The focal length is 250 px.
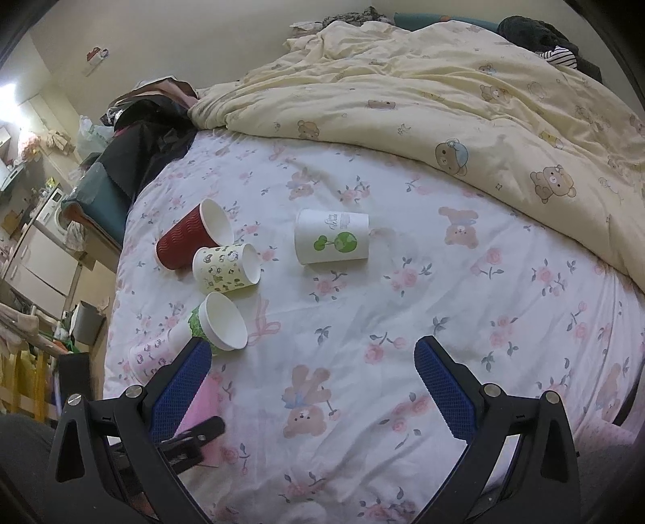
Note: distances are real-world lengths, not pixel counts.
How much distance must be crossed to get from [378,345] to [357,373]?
36 mm

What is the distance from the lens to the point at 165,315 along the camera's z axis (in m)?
0.345

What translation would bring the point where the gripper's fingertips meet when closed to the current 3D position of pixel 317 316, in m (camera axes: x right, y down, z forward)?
(0.005, 0.018, 0.147)

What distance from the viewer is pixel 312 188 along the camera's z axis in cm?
40.0

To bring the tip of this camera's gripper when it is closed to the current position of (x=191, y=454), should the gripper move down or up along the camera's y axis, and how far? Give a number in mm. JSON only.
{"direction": "down", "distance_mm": 93}

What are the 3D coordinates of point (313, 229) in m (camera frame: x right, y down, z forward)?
(0.001, -0.043, 0.271)

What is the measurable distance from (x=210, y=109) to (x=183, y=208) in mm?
470

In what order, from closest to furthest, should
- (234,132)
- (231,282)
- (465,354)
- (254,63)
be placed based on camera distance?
1. (465,354)
2. (231,282)
3. (234,132)
4. (254,63)

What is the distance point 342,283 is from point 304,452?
19.1 centimetres

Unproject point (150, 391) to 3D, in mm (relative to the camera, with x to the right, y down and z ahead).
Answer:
(-58, 44, 66)

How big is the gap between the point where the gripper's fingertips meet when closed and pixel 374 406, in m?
0.129

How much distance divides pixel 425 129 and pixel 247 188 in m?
0.342

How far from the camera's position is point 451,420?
0.068 meters

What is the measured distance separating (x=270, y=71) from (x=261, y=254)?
3.463 ft

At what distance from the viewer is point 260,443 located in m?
0.208

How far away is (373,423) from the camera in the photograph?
0.622 feet

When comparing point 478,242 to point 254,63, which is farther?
point 254,63

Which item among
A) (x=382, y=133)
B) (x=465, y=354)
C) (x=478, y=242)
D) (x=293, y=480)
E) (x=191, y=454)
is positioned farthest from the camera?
(x=382, y=133)

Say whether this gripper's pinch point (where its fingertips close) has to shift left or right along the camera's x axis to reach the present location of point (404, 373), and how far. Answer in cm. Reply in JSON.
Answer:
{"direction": "right", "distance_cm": 8.6}

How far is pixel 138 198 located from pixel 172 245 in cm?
41.0

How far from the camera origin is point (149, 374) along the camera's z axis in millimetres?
239

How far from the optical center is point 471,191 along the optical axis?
0.917 feet

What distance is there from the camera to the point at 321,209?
37.0cm

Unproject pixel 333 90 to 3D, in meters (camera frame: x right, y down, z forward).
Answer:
(0.045, -0.383, 0.435)

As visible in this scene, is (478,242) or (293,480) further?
(478,242)

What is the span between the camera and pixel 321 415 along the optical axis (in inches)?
8.29
